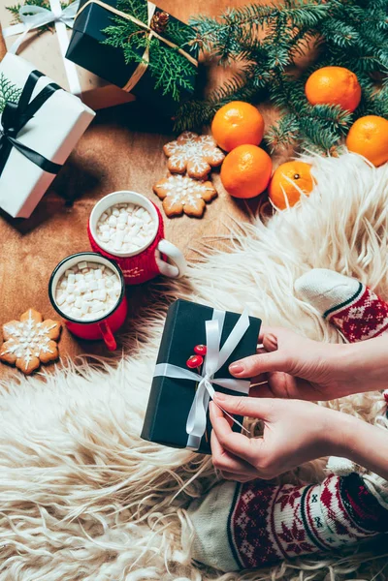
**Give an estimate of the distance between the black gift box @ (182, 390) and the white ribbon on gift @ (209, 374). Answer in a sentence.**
Going straight from the black gift box @ (182, 390) to the white ribbon on gift @ (209, 374) covers 0.030 m.

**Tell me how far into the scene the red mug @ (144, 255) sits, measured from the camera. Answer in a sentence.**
The red mug @ (144, 255) sits 0.916 m from the camera.

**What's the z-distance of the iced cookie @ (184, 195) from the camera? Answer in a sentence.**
The iced cookie @ (184, 195) sits 1.000 m from the camera.

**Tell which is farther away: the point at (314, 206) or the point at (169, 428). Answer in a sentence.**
Between the point at (314, 206) and the point at (169, 428), the greater distance from the camera belongs to the point at (314, 206).

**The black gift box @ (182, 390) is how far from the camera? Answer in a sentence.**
Measured from the camera, the black gift box @ (182, 390) is 0.821 m away.

